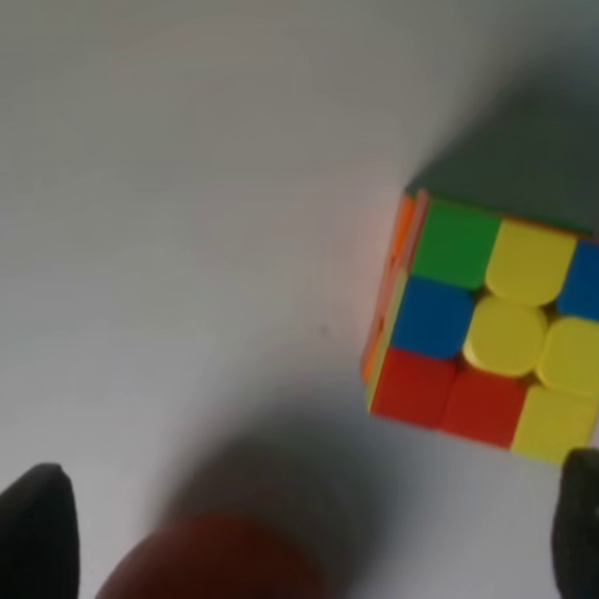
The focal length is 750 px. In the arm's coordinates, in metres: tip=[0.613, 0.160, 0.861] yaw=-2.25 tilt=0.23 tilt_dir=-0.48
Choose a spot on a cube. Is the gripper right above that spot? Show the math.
Cube: at (504, 330)
Spot straight below the gripper: (306, 324)
Offset right in the picture ~ 0.051 m
Offset up in the picture ~ 0.010 m
Picture right, in the arm's axes = (cos(yaw), sin(yaw)) = (cos(-2.25), sin(-2.25)) = (-0.628, -0.778)
Picture up, in the arm's axes = (-sin(yaw), cos(yaw)) = (0.778, -0.628)
Move = offset right * picture right + offset up * picture up = 0.051 * (-0.628, -0.778) + 0.010 * (0.778, -0.628) = (-0.024, -0.046) m
New position = tip + move = (0.613, 0.160) + (-0.024, -0.046) = (0.589, 0.114) m
Length of the move = sqrt((-0.024)**2 + (-0.046)**2) = 0.052 m
Lined up (within 0.02 m)? 0.052 >= 0.02, so no
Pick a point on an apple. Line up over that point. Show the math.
Apple: at (212, 568)
Spot straight below the gripper: (306, 324)
Offset right in the picture ~ -0.025 m
Offset up in the picture ~ -0.056 m
Picture right, in the arm's axes = (cos(yaw), sin(yaw)) = (cos(-2.25), sin(-2.25)) = (-0.628, -0.778)
Picture up, in the arm's axes = (-sin(yaw), cos(yaw)) = (0.778, -0.628)
Move = offset right * picture right + offset up * picture up = -0.025 * (-0.628, -0.778) + (-0.056) * (0.778, -0.628) = (-0.028, 0.055) m
New position = tip + move = (0.613, 0.160) + (-0.028, 0.055) = (0.585, 0.215) m
Length of the move = sqrt((-0.028)**2 + 0.055**2) = 0.062 m
Lined up before the move (within 0.02 m)? 0.062 >= 0.02, so no
